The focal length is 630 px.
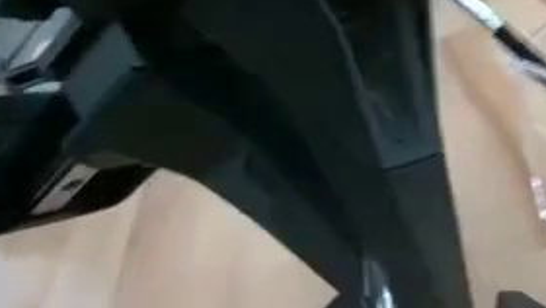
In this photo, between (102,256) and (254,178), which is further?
(102,256)

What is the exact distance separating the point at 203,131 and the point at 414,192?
0.133 ft

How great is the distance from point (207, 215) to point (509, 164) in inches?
6.51

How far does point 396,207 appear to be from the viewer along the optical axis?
0.109 meters

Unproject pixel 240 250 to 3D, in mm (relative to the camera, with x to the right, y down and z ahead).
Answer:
(-15, 49, 321)

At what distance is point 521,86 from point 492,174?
7.0cm

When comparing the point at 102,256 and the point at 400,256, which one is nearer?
the point at 400,256

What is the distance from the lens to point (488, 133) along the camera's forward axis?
30.8 cm

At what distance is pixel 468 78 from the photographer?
353 mm

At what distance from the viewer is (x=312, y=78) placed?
0.109 meters

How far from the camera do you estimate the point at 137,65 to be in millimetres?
118

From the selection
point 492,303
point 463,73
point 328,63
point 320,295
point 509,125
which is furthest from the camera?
point 463,73

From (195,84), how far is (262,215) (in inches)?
1.07

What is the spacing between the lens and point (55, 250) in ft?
1.303

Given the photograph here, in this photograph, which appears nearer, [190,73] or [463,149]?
[190,73]

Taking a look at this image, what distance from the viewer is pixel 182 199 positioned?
1.247 feet

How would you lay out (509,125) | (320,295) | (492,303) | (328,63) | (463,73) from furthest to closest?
(463,73)
(509,125)
(320,295)
(492,303)
(328,63)

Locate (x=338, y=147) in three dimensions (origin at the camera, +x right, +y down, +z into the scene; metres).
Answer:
(0.012, -0.001, 0.111)

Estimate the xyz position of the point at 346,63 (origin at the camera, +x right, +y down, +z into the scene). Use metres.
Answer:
(0.012, -0.015, 0.106)

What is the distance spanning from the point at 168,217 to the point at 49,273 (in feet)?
0.245

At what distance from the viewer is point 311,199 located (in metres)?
0.118

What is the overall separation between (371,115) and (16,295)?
0.324 m

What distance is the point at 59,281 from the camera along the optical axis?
369mm
